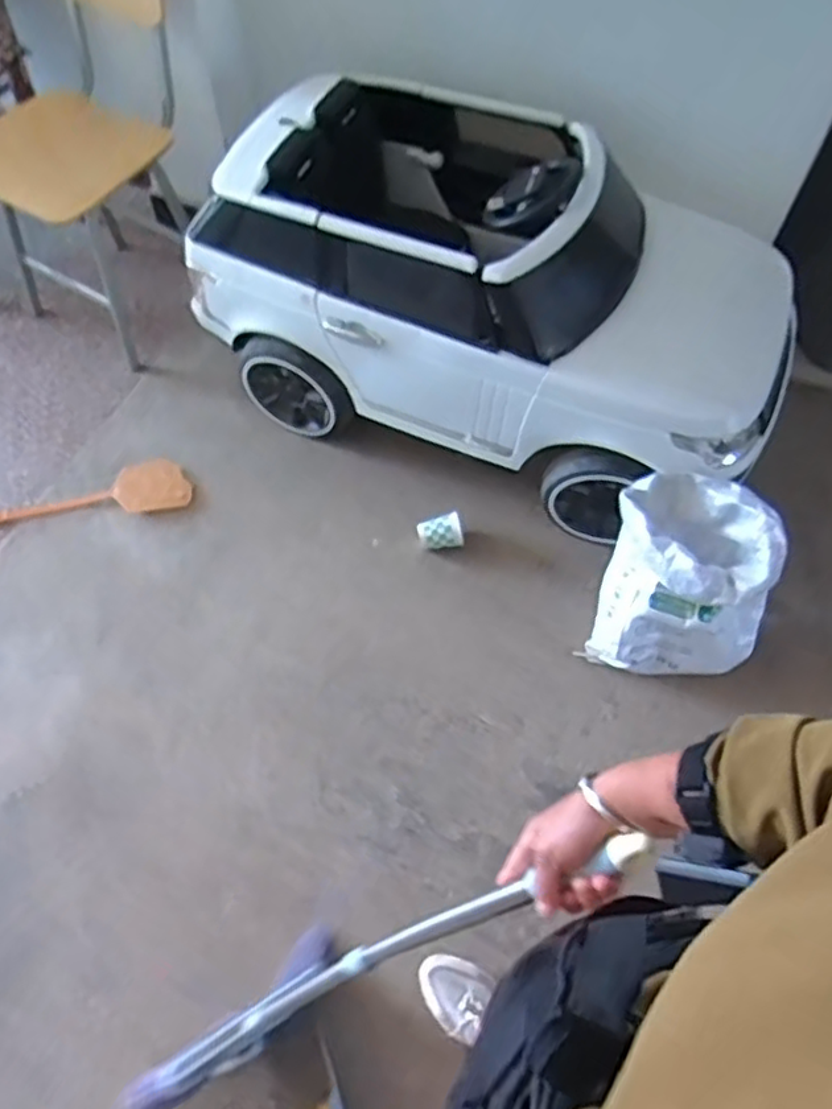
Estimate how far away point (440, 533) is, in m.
1.526
